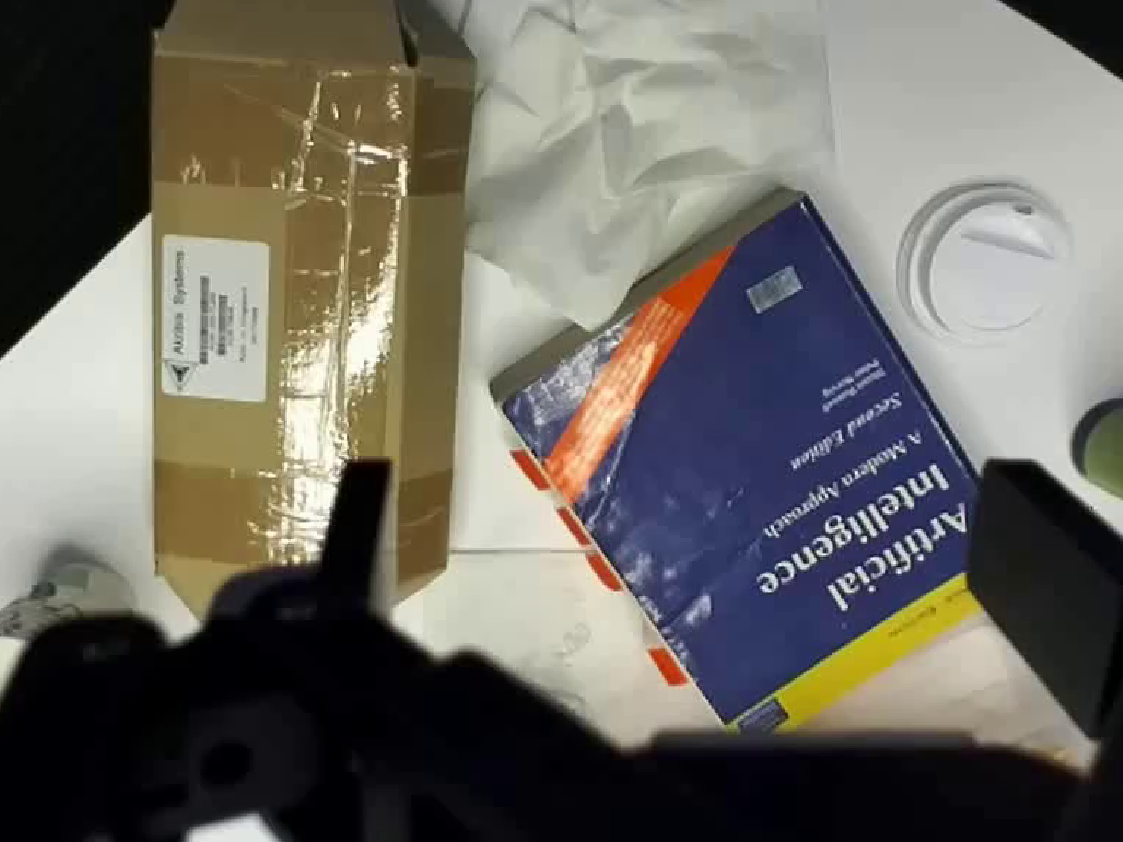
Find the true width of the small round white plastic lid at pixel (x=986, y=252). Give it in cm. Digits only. 8.1
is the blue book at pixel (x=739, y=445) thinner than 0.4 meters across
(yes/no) yes
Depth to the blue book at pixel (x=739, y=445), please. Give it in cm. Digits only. 53.9
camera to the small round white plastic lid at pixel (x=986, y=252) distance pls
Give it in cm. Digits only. 55.4
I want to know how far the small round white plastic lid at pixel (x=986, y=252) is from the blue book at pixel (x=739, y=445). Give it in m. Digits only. 0.165
